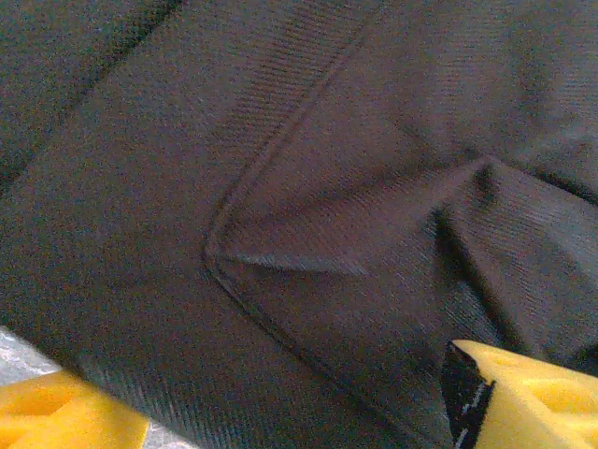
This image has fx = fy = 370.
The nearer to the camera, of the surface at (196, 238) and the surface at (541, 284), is the surface at (196, 238).
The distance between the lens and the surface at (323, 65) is 114 mm.
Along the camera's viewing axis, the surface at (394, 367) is 110 mm out.
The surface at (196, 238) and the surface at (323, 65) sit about 66 mm from each other.
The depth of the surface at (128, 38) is 96 mm.
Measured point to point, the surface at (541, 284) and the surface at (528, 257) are 12 mm apart.
